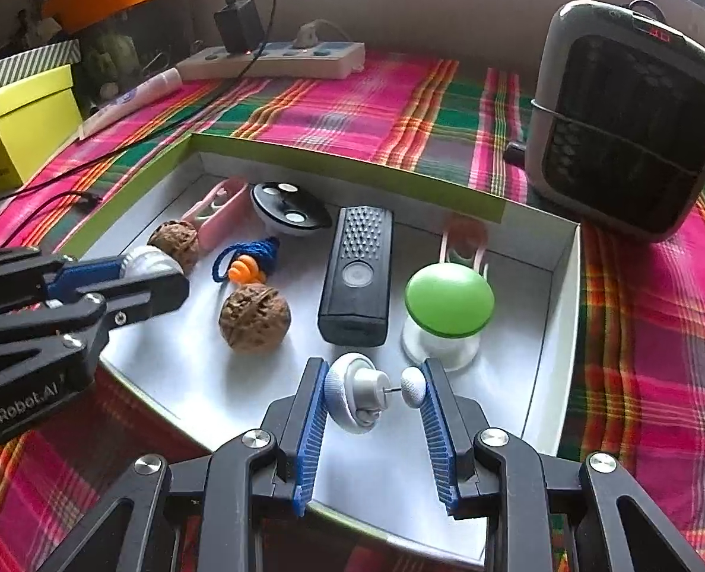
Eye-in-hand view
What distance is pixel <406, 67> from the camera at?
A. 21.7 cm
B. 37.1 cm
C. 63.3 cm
B
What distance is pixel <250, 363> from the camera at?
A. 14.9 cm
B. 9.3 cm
A
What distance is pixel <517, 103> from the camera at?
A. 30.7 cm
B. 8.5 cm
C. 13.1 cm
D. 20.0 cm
A
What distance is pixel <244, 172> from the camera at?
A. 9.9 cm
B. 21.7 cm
B
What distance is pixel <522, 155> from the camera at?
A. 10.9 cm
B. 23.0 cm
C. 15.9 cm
B
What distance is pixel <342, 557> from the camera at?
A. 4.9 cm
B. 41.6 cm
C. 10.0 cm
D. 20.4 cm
C
